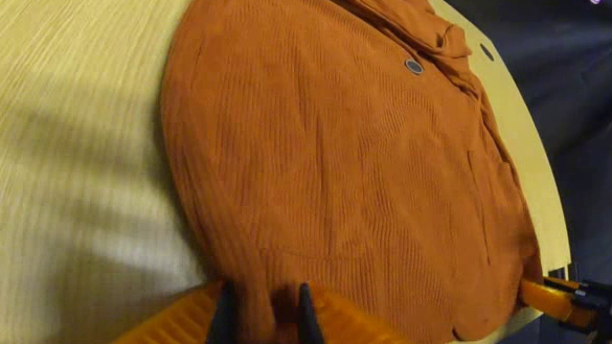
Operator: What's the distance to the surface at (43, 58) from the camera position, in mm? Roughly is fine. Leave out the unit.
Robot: 129
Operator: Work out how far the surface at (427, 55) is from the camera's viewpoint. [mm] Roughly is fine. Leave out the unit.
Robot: 363
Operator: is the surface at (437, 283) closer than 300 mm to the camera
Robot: yes
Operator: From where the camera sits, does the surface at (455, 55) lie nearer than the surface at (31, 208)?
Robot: no
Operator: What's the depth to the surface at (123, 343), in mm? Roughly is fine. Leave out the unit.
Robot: 83
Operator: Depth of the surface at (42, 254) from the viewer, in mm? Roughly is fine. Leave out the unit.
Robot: 104
